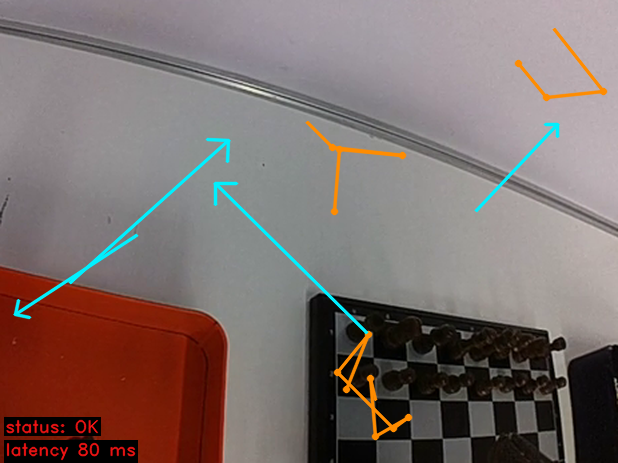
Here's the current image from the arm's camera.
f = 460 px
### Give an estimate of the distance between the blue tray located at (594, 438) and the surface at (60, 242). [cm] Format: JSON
{"estimate_cm": 53.6}

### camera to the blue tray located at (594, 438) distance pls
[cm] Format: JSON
{"estimate_cm": 38.5}

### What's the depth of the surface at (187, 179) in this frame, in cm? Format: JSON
{"estimate_cm": 35.8}

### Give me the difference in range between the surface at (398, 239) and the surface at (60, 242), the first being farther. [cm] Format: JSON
{"estimate_cm": 13.8}

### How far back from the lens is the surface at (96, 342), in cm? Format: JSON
{"estimate_cm": 26.6}

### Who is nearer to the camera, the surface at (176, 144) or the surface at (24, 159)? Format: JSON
{"estimate": "surface at (24, 159)"}

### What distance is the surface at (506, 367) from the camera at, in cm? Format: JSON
{"estimate_cm": 38.9}

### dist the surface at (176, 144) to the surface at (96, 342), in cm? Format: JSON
{"estimate_cm": 18.1}

